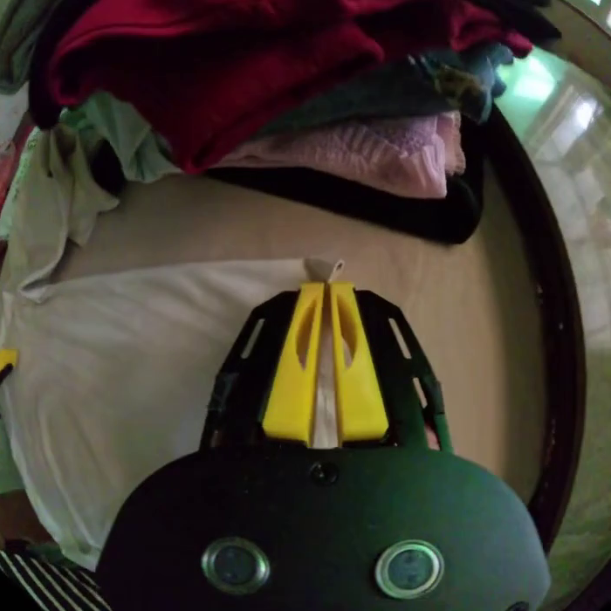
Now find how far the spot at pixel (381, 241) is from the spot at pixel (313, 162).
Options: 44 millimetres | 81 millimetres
81 millimetres
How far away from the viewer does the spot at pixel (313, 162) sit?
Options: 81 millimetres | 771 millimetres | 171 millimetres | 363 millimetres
171 millimetres
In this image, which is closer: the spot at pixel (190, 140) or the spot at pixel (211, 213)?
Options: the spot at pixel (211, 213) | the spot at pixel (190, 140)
the spot at pixel (190, 140)
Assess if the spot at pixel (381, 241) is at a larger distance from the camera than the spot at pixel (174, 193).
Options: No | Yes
No
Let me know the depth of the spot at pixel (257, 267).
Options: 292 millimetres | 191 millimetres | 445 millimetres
191 millimetres
